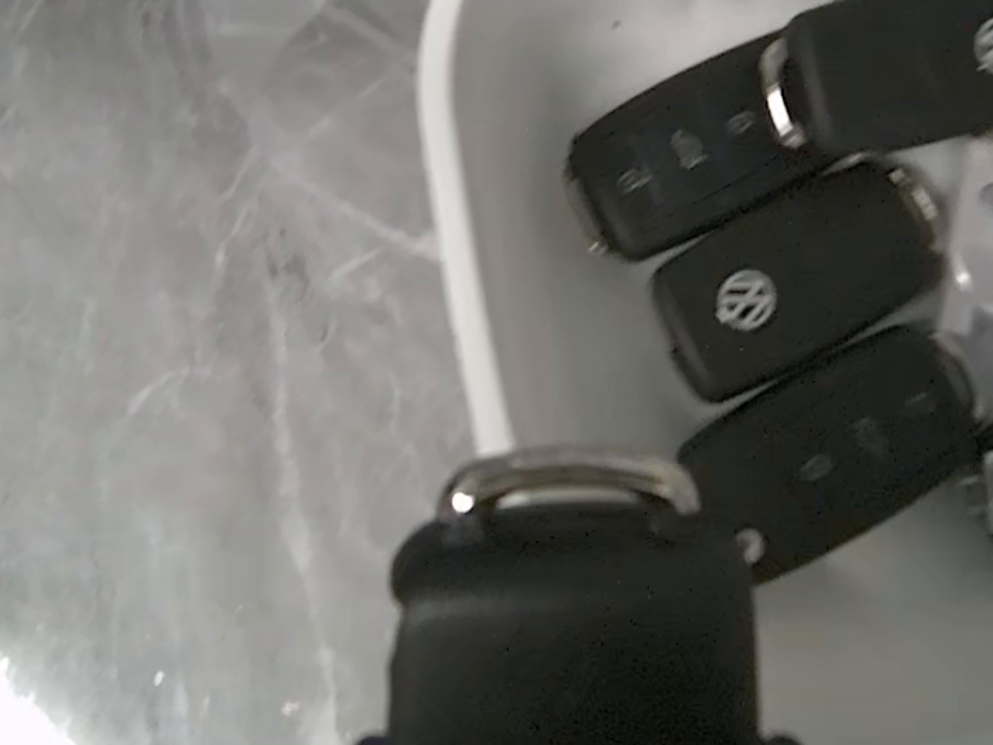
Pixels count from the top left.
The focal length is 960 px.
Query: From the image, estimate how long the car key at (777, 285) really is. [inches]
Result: It's about 2.6 inches long.
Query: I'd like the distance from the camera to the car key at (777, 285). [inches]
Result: The depth is 8.3 inches.
